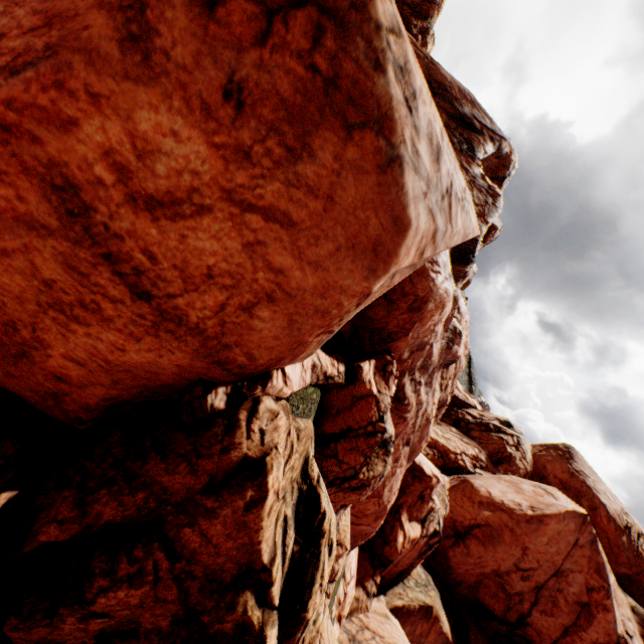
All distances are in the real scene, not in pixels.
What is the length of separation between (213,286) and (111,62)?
4.17ft

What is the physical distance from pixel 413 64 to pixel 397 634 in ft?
64.8

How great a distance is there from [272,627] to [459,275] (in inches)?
248

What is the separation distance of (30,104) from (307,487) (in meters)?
4.01

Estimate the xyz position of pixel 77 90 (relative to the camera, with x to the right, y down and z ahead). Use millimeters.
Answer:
(-1295, -1231, 1709)

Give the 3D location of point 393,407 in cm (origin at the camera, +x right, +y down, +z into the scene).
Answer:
(140, 166, 628)

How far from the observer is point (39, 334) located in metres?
2.28

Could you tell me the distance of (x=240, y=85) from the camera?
1724 millimetres

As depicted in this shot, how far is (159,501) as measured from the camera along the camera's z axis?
96.7 inches

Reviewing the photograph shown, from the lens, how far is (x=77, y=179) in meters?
1.89

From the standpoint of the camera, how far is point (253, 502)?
2.54 metres

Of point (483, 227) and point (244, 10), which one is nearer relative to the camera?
point (244, 10)

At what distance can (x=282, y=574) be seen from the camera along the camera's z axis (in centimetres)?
295

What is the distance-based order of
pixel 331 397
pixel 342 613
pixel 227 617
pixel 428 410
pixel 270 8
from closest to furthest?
pixel 270 8
pixel 227 617
pixel 331 397
pixel 428 410
pixel 342 613

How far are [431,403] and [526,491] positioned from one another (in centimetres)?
2696

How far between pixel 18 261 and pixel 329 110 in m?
2.16

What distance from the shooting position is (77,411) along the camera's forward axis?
256 centimetres

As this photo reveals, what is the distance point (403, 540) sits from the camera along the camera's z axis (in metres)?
15.5

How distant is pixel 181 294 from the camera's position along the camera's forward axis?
219cm

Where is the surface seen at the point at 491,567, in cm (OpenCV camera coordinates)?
(1228, 1774, 2331)

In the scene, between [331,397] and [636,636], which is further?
[636,636]

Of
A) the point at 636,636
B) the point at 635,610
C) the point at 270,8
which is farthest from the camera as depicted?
the point at 635,610

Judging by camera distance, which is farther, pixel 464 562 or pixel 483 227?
pixel 464 562
